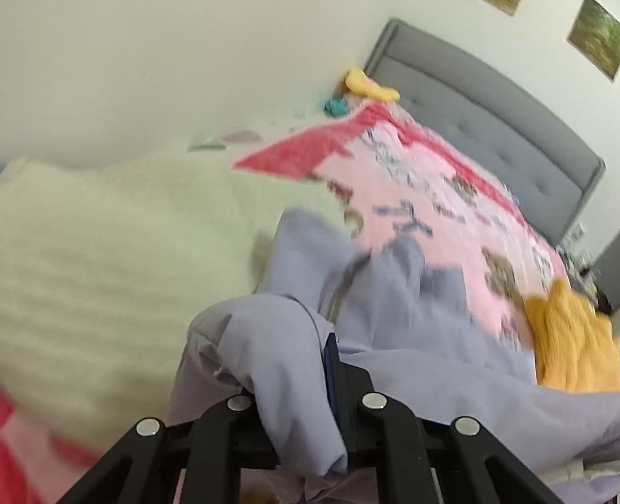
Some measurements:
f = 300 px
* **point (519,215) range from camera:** 45.3 inches.
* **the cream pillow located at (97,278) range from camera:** 8.6 inches.
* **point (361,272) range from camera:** 12.2 inches.
